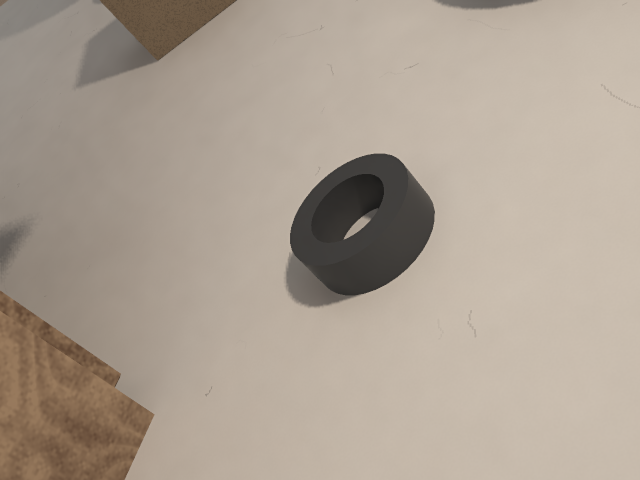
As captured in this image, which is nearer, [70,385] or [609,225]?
[609,225]

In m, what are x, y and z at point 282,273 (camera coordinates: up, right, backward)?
(-0.014, -0.015, -0.321)

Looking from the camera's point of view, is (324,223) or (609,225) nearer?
(609,225)

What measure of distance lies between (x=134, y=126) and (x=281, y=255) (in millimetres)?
234

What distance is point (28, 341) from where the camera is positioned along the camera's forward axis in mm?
277

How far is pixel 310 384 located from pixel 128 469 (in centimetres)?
8.5

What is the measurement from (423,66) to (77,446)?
8.44 inches

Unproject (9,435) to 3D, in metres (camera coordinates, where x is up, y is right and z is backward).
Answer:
(-0.066, -0.105, -0.267)

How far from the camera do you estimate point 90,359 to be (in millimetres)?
313

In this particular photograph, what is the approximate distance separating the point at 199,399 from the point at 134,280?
0.354 ft

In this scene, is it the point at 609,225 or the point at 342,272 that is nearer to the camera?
the point at 609,225

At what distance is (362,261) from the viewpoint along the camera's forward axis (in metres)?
0.27

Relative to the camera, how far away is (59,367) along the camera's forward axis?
28.5 centimetres

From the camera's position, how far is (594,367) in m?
0.21

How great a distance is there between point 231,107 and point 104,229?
100 millimetres

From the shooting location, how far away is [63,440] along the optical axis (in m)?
0.28

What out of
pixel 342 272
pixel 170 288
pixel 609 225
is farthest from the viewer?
pixel 170 288

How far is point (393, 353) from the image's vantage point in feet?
0.84

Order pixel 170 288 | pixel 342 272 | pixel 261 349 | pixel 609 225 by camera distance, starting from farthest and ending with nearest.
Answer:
pixel 170 288
pixel 261 349
pixel 342 272
pixel 609 225

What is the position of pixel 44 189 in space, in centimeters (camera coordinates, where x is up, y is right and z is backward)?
(3.5, -19.2, -54.9)

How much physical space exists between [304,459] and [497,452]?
0.07 m

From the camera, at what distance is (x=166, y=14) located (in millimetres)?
551

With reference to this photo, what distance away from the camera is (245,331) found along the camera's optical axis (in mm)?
312
